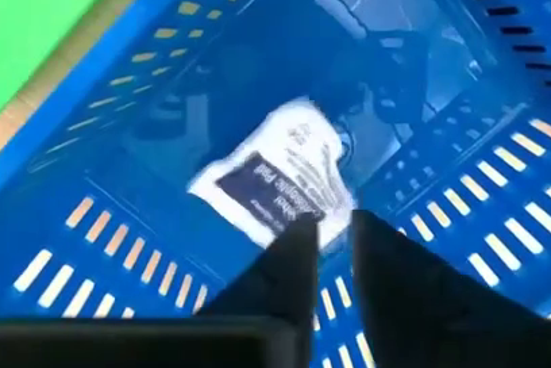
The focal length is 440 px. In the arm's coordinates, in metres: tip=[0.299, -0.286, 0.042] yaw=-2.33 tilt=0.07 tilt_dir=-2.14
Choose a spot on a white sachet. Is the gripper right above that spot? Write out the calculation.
White sachet: pixel (281, 179)
Going straight down, the gripper lands at: (314, 178)
Offset right in the image ~ -0.011 m
Offset up in the image ~ 0.000 m
Image right, in the arm's axes = (cos(yaw), sin(yaw)) = (cos(-2.33), sin(-2.33)) = (-0.688, -0.725)
Image up, in the arm's axes = (-sin(yaw), cos(yaw)) = (0.725, -0.688)
Move = offset right * image right + offset up * image up = -0.011 * (-0.688, -0.725) + 0.000 * (0.725, -0.688) = (0.008, 0.008) m
Goal = tip + move = (0.299, -0.286) + (0.008, 0.008) = (0.307, -0.278) m
Length of the move = sqrt(0.008**2 + 0.008**2) = 0.011 m
Lined up (within 0.02 m)? 0.011 < 0.02, so yes
